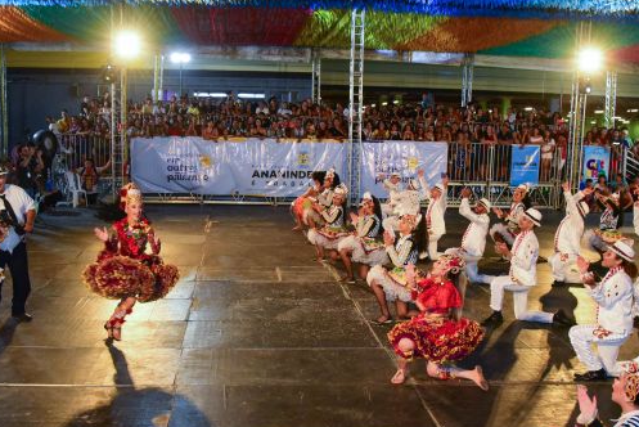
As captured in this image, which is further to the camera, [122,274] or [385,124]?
[385,124]

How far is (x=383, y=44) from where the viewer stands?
21490 millimetres

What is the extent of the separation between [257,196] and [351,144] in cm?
337

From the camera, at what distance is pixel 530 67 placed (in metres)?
25.3

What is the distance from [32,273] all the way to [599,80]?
28379mm

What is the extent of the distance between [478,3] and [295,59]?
11.3 metres

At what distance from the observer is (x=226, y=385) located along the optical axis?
19.7 feet

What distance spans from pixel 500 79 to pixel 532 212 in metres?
22.7

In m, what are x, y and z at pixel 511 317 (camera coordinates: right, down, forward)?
(2.57, 1.39, 8.75)

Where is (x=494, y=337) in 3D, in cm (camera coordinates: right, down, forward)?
(210, 150, 784)

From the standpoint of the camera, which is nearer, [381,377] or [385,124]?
[381,377]

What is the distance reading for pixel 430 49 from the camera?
2271cm

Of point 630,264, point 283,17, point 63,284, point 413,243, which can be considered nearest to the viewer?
point 630,264

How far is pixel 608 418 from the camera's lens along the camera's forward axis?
5.66 m

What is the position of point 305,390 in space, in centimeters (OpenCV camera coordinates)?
(-14, 164, 596)

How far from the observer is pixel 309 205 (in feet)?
41.0

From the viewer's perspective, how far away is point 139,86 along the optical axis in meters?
27.2

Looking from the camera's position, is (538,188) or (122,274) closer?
(122,274)

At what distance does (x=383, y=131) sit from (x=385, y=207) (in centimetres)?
624

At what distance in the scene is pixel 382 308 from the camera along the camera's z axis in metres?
8.11

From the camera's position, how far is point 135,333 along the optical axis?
24.4 ft

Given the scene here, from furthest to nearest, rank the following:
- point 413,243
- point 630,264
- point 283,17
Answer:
point 283,17 → point 413,243 → point 630,264

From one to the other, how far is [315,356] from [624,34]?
604 inches
